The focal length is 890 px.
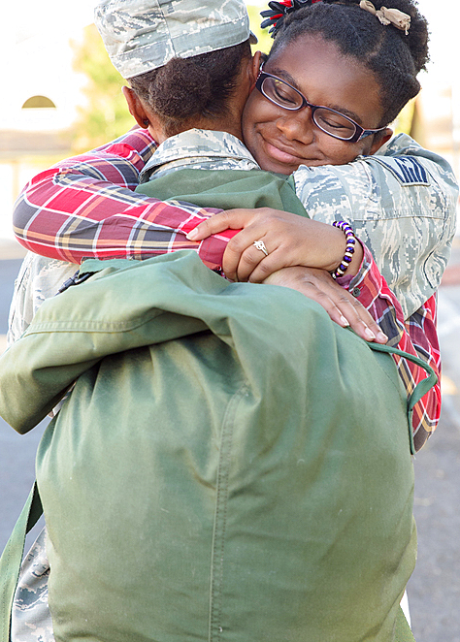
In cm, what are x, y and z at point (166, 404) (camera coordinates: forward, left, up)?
(106, 7, -10)

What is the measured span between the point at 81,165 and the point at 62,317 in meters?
0.42

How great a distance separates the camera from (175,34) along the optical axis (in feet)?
4.26

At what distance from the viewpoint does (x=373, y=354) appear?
46.7 inches

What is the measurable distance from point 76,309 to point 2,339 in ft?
28.0

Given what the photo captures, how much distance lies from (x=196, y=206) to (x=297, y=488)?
47 cm

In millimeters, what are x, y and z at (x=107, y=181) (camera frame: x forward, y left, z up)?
(1438, 198, 225)

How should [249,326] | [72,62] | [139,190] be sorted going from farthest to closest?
[72,62], [139,190], [249,326]

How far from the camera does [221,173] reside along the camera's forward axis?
134 centimetres

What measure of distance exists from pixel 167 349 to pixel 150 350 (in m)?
0.02

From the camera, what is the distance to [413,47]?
1.66 m

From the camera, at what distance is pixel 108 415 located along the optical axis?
110 cm

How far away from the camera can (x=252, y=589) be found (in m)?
1.06

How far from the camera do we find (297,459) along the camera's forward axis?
1.04 m

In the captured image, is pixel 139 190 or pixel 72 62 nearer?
pixel 139 190

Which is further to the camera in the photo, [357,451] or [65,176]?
[65,176]

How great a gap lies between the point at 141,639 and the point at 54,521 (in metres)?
0.18

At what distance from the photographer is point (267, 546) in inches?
41.6

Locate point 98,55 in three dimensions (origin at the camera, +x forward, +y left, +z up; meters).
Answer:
(24.05, 3.59, 7.23)

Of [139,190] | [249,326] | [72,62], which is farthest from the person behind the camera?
[72,62]

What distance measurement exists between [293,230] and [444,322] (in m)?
8.44

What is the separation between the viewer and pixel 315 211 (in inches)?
52.5

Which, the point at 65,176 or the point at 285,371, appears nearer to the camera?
the point at 285,371
